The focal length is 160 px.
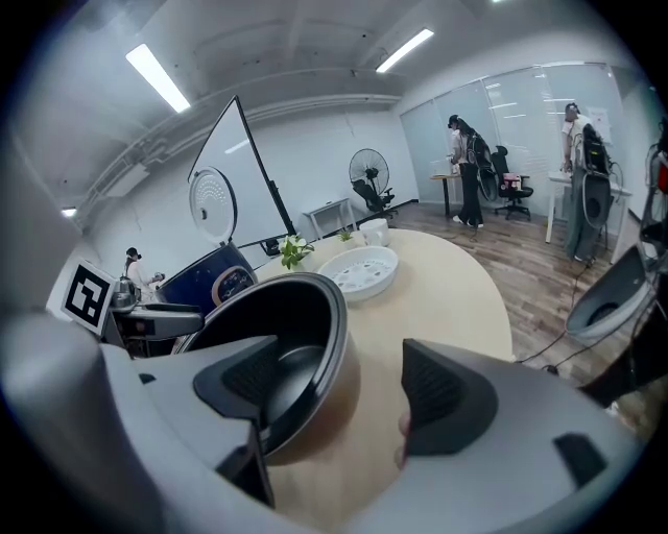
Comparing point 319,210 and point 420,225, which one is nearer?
point 420,225

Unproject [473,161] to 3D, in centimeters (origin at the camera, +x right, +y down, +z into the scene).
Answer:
(170.0, -131.3, 143.2)

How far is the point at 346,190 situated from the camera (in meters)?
3.331

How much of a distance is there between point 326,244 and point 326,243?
0.022 metres

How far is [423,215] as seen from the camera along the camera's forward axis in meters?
2.946

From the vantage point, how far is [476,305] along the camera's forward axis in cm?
22.6

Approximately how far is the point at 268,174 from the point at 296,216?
1.032 meters

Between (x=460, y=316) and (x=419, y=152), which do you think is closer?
(x=460, y=316)

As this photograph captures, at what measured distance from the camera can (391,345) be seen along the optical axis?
22.9 centimetres

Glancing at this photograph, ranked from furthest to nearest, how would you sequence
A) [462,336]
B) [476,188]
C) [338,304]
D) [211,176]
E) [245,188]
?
1. [476,188]
2. [245,188]
3. [211,176]
4. [462,336]
5. [338,304]

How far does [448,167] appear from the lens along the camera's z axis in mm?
1895

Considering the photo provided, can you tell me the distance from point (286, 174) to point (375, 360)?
346.9cm

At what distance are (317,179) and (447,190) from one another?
2.551 meters

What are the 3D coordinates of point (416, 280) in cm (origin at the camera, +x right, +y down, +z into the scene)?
(17.8, 3.8, 34.3)

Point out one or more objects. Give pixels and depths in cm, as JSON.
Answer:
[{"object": "pot", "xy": [312, 304], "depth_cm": 15.1}]

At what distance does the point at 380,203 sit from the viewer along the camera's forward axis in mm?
3169

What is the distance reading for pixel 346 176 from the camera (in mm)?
3234

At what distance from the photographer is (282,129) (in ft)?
8.228
